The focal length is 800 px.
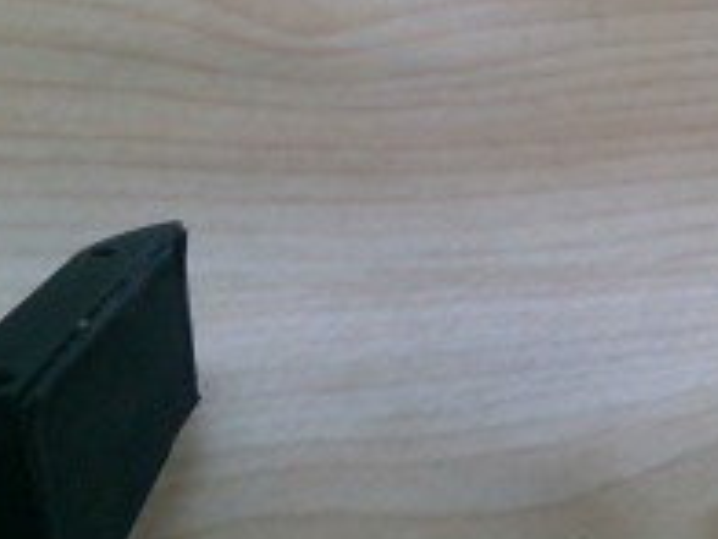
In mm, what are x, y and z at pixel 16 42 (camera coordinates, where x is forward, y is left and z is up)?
(136, 57, 38)

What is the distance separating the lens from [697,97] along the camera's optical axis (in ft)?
0.50

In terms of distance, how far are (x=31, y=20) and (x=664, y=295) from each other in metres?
0.12

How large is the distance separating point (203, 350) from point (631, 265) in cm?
7.3

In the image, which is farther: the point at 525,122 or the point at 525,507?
the point at 525,122

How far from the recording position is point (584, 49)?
0.15 m

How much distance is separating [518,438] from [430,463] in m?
0.01

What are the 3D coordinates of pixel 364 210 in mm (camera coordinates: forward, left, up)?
(132, -1, 10)

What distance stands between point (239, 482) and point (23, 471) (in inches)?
1.91

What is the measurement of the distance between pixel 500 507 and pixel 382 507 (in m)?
0.02

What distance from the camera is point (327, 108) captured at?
13.9 cm

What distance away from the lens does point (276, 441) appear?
115 mm

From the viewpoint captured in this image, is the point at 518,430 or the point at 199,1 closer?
the point at 518,430

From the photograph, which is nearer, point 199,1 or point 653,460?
point 653,460

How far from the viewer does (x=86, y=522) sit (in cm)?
7.4

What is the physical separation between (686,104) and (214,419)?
10.8 centimetres

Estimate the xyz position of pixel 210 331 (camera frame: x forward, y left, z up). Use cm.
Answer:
(12.0, 2.2, -0.9)

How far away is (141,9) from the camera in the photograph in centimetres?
14.2

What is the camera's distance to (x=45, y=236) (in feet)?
0.40

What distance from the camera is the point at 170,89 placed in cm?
13.6

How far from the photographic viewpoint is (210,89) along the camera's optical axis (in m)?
0.14
